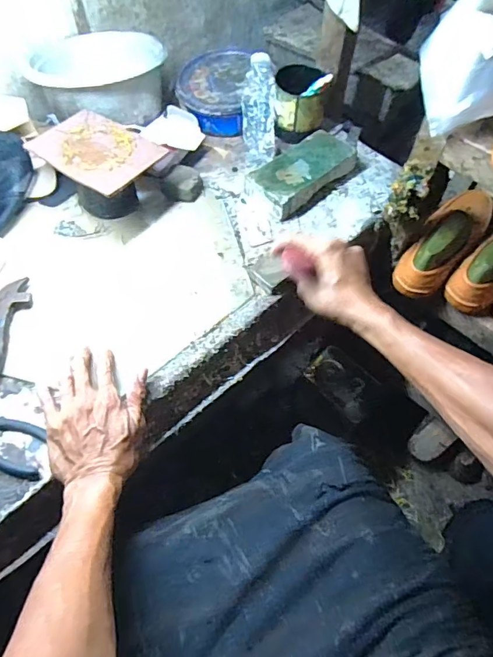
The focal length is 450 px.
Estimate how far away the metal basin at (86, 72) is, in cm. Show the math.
Edges: (23, 71), (161, 80)
True span ~ 24.5 cm
Apparent span = sqrt((161 - 23)**2 + (80 - 71)**2) = 138 px
Depth = focal length * true span / apparent span = 450 * 24.5 / 138 = 79.9 cm
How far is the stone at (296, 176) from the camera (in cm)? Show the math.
Edges: (267, 198), (349, 139)
True span ~ 16.9 cm
Apparent span = sqrt((349 - 267)**2 + (198 - 139)**2) = 101 px
Depth = focal length * true span / apparent span = 450 * 16.9 / 101 = 75.3 cm
